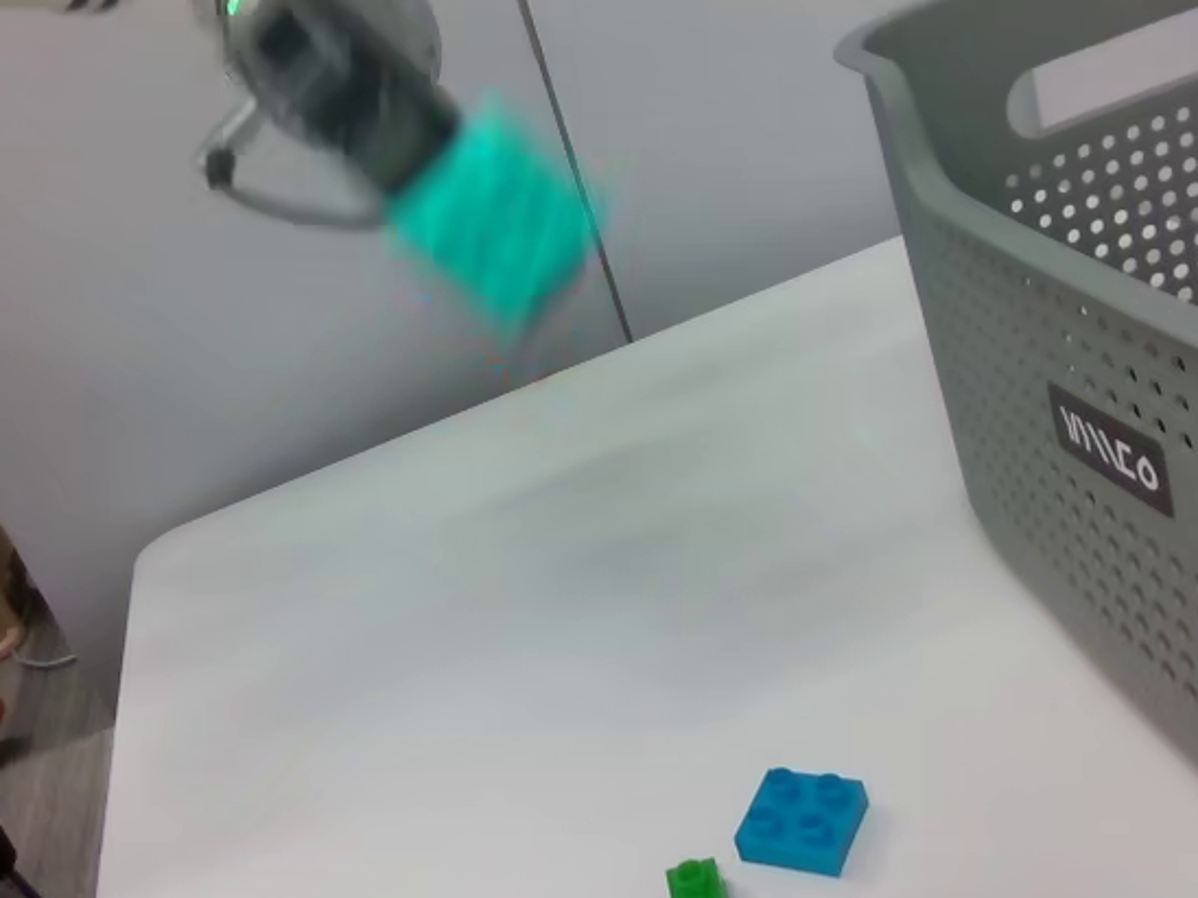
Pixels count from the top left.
What's the blue block @ (801, 820)'s width?
[A] 2 centimetres
[B] 3 centimetres
[B] 3 centimetres
distance from camera to the blue block @ (801, 820)?
[A] 9 centimetres
[B] 4 centimetres
[C] 40 centimetres
[D] 19 centimetres
[C] 40 centimetres
